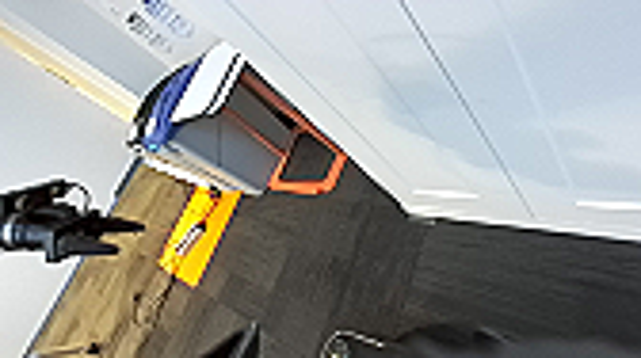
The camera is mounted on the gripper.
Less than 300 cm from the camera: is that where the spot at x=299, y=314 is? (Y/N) Y.
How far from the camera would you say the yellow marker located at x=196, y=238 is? 196 cm.
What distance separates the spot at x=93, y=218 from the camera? 54 cm.
